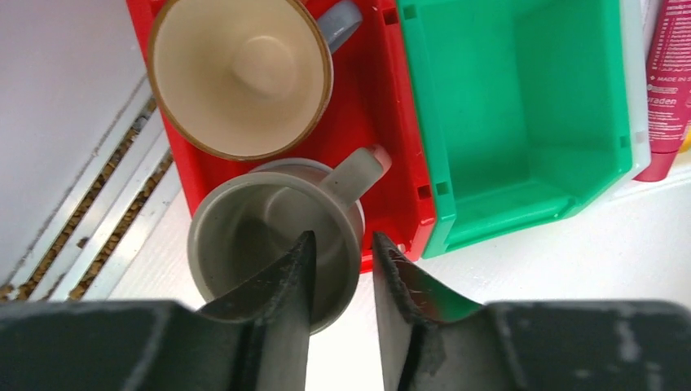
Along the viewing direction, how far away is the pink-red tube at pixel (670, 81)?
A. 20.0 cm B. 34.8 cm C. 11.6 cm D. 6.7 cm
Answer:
A
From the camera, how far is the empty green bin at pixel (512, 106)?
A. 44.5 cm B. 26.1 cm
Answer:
B
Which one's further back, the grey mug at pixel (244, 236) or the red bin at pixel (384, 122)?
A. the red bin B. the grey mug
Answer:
A
